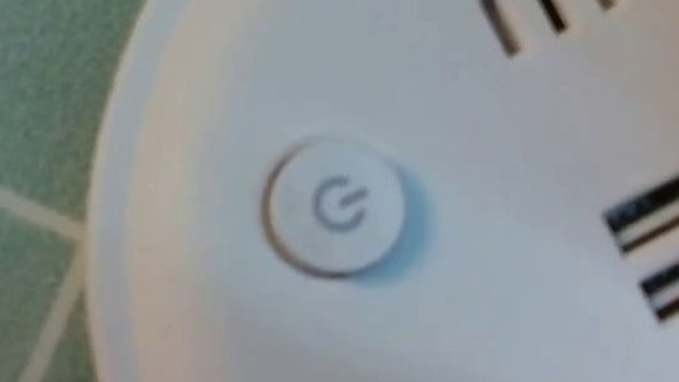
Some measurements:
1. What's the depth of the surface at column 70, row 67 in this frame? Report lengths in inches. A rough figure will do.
Looks like 6 inches.
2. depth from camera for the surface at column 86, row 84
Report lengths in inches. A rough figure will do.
Depth: 6 inches.
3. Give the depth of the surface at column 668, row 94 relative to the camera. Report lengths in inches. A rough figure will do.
6 inches or so.
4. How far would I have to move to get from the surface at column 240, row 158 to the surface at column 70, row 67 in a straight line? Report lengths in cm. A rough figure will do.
Roughly 3 centimeters in a straight line.
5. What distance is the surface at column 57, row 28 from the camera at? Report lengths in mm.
Somewhere near 156 millimeters.
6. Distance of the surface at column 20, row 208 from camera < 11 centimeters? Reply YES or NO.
NO
